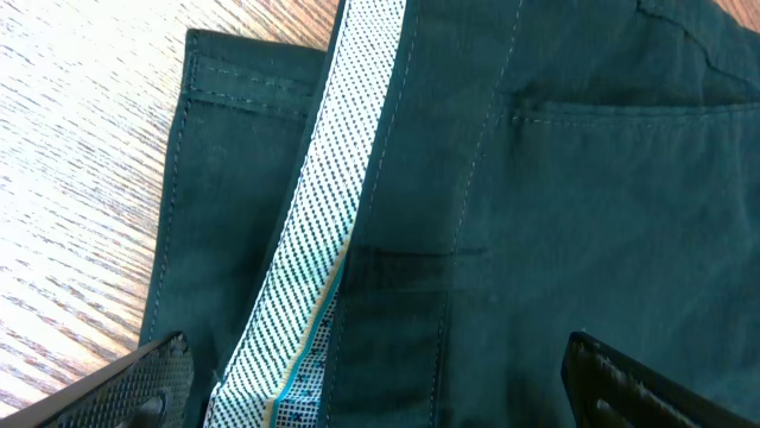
Query: What lateral correction lines the TCP up with the dark fabric at pixel x=235, y=152? Tell me briefly.
Result: Roughly 42 millimeters to the left.
Query: How much distance separates the camera from the dark fabric at pixel x=235, y=152? Answer in a sentence.
Result: Its depth is about 115 millimeters.
